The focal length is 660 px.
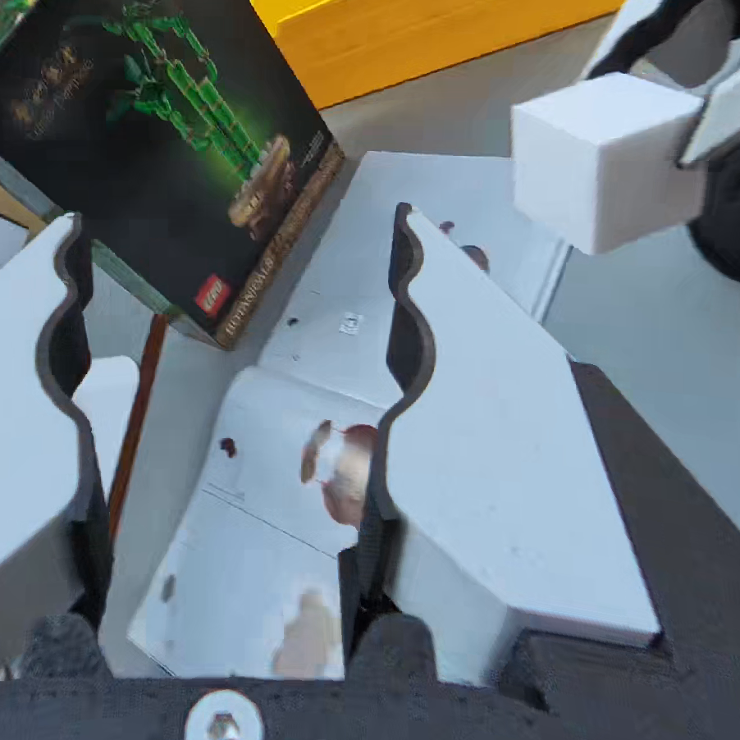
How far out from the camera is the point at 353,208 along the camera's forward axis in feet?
1.640

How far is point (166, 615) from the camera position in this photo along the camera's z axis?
41.8cm

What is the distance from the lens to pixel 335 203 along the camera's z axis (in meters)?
0.514

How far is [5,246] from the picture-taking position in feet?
1.315

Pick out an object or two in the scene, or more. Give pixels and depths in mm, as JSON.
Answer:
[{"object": "open instruction booklet", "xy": [276, 508], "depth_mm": 414}]

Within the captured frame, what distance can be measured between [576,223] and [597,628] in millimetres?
229

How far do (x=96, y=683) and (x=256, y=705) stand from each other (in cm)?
1.3

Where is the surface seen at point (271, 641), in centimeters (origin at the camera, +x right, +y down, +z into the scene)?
(-6.1, 14.5, 38.6)

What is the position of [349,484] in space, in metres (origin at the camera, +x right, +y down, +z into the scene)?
(-0.018, 0.060, 0.389)

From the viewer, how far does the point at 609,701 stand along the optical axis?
0.065 m

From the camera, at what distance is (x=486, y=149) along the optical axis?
47.5 centimetres

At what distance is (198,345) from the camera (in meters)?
0.504

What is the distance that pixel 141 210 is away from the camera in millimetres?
380
